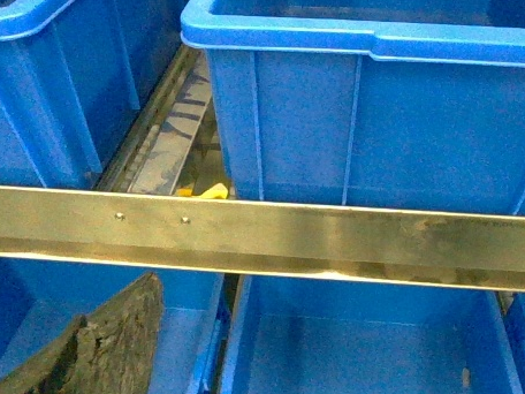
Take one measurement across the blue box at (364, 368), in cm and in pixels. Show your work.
True size ≈ 43.5 cm
Edges: (223, 368), (514, 368)
Size in the image = 514 - 223 = 291 px
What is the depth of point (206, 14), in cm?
28.8
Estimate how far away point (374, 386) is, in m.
0.825
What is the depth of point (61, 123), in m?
0.355
